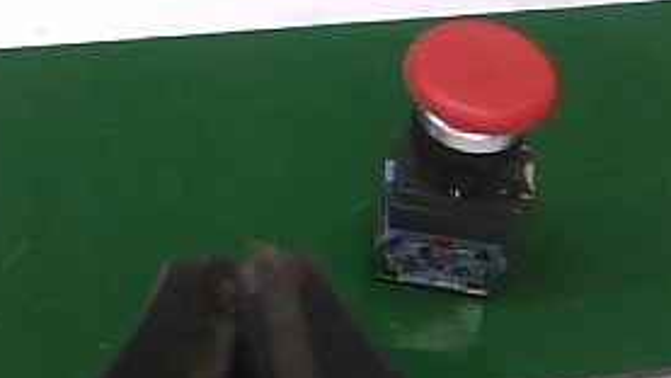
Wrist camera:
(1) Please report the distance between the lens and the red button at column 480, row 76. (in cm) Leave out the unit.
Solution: 30.3
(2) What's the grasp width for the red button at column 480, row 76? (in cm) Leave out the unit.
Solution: 3.8
